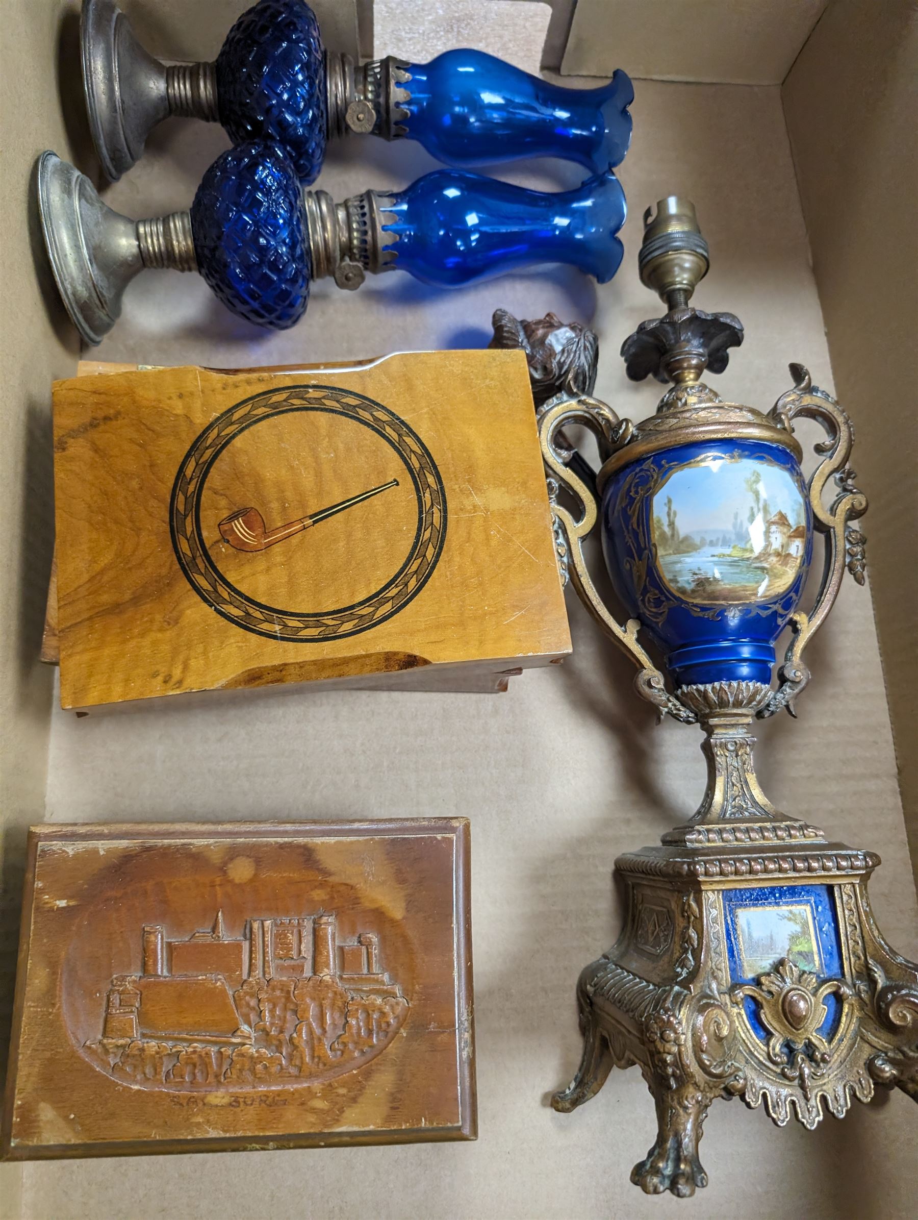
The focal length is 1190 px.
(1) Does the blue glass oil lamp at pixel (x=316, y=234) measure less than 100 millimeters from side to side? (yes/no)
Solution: Yes
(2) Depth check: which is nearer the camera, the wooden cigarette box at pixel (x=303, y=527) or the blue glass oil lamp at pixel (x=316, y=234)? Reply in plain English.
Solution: Of the wooden cigarette box at pixel (x=303, y=527) and the blue glass oil lamp at pixel (x=316, y=234), the camera is closer to the wooden cigarette box.
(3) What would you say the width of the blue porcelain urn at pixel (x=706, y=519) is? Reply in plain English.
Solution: A grasp on the blue porcelain urn at pixel (x=706, y=519) requires a jaw opening of about 118 millimeters.
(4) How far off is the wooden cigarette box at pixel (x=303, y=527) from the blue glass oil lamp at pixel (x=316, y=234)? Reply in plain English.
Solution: The vector from the blue glass oil lamp at pixel (x=316, y=234) to the wooden cigarette box at pixel (x=303, y=527) has a length of 148 millimeters.
